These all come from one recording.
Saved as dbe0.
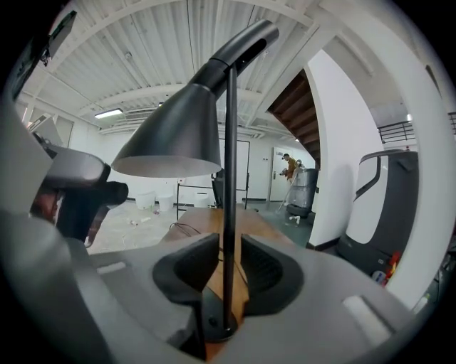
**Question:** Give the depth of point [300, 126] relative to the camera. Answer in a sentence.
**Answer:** The estimated depth of point [300, 126] from the camera is 2.09 m.

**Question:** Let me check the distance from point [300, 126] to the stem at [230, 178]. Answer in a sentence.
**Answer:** Taking depth into account, point [300, 126] and the stem at [230, 178] are 2.94 m apart.

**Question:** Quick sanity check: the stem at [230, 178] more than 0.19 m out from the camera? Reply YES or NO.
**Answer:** NO

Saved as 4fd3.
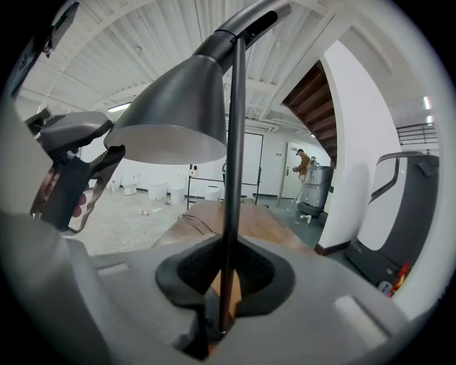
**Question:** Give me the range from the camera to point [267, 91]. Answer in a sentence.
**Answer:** From where the picture was taken, point [267, 91] is about 1.74 m away.

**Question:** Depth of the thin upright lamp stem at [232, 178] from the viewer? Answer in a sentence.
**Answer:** The camera's distance to the thin upright lamp stem at [232, 178] comes out to 0.07 m.

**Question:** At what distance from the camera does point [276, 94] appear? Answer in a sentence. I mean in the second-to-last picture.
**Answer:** Relative to the camera, point [276, 94] sits at a depth of 1.59 m.

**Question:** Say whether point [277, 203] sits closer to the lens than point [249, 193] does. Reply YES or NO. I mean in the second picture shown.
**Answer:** YES

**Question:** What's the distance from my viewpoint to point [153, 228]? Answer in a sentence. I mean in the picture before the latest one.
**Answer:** From where the picture was taken, point [153, 228] is about 1.70 m away.

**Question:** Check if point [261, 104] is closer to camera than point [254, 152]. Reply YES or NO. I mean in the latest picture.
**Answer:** NO

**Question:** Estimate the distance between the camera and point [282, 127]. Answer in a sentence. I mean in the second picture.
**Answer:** The range from the camera to point [282, 127] is 3.24 m.

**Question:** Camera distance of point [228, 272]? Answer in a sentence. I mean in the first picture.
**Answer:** The camera is separated from point [228, 272] by 0.09 m.

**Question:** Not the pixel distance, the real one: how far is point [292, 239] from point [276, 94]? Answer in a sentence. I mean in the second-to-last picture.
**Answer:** The distance separating point [292, 239] and point [276, 94] is roughly 2.43 m.

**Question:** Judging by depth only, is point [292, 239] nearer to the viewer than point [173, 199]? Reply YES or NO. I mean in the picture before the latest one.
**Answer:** YES

